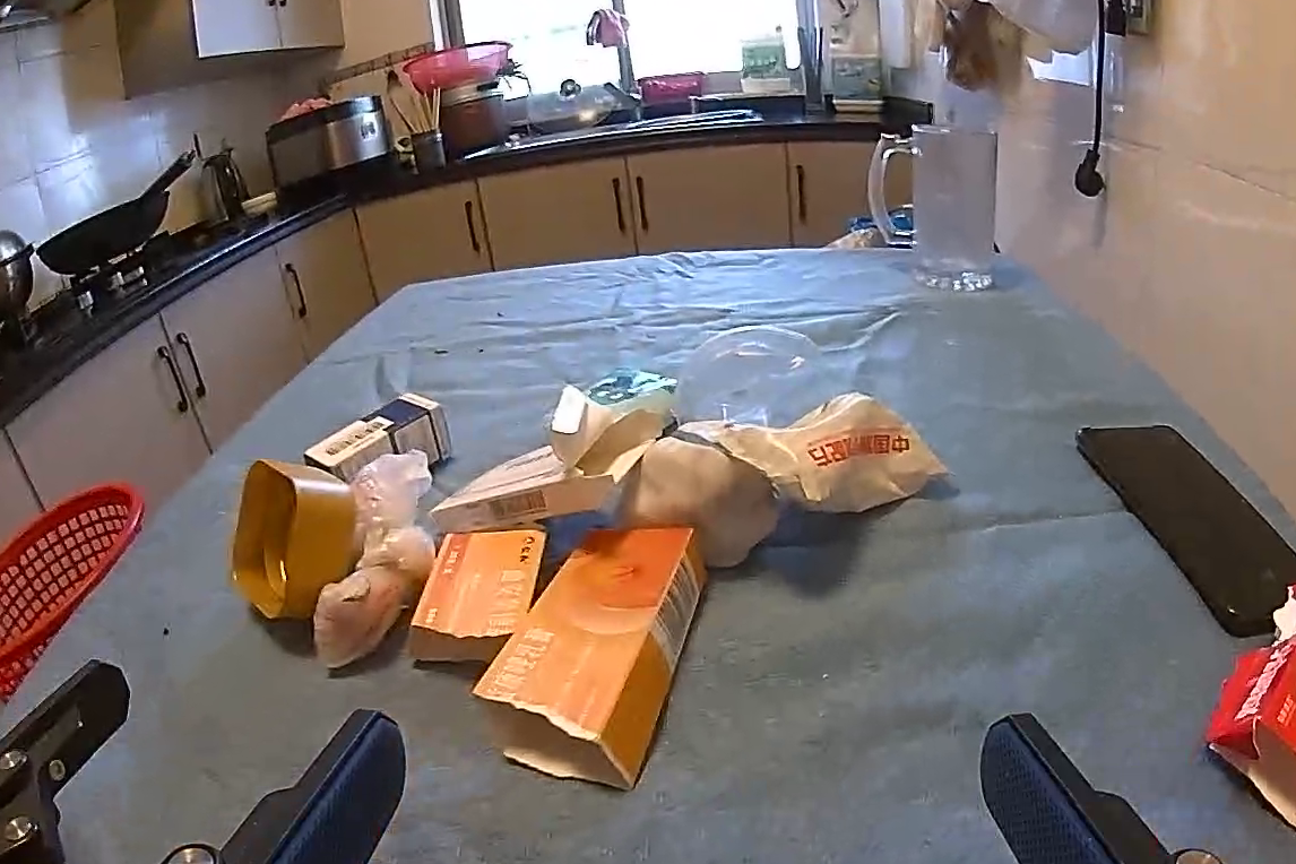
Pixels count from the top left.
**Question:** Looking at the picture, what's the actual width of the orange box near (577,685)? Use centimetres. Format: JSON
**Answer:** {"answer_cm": 5.4}

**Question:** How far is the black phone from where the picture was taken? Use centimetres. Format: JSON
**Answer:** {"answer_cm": 25.4}

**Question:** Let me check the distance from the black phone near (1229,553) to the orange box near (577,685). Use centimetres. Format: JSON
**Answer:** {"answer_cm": 29.4}

